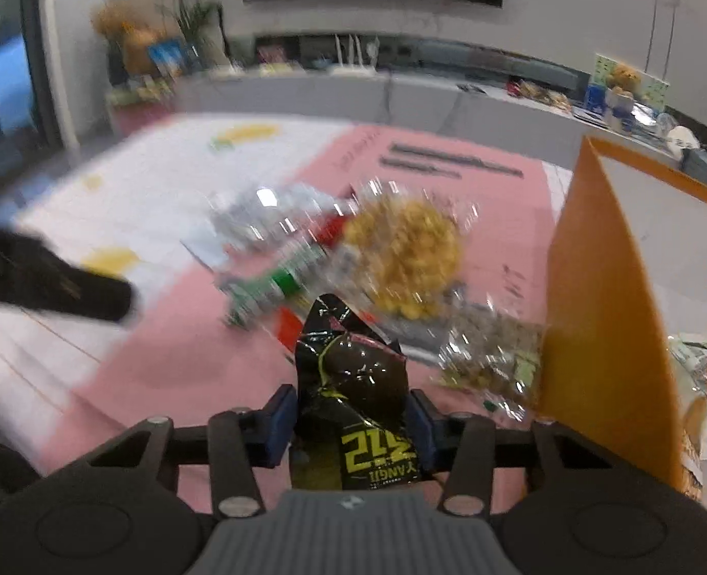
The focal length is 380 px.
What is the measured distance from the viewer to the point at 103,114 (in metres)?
2.009

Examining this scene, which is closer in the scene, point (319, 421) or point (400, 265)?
point (319, 421)

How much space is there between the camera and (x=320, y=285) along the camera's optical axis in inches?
9.88

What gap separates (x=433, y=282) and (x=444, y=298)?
1.3 centimetres

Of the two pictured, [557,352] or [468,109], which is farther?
[468,109]

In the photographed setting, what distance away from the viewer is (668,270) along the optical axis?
0.259 m

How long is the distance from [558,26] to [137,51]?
2.083m

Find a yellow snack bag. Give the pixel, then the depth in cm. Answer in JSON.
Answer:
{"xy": [404, 256], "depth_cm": 24.8}

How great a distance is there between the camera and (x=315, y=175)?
38.9 cm

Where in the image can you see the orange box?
(599, 318)

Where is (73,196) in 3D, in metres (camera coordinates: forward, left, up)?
(0.389, 0.359, 0.122)

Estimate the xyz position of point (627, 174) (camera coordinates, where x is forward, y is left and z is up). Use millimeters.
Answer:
(237, -214, 92)

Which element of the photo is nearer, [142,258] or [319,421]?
[319,421]

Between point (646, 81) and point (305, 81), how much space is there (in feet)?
4.861

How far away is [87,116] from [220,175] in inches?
95.44

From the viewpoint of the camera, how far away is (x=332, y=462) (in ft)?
0.391

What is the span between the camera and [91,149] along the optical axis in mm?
1816

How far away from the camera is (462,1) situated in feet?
4.034

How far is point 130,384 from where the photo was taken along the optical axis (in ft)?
0.626

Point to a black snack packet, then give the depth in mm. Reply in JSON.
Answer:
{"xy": [353, 369], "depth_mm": 137}
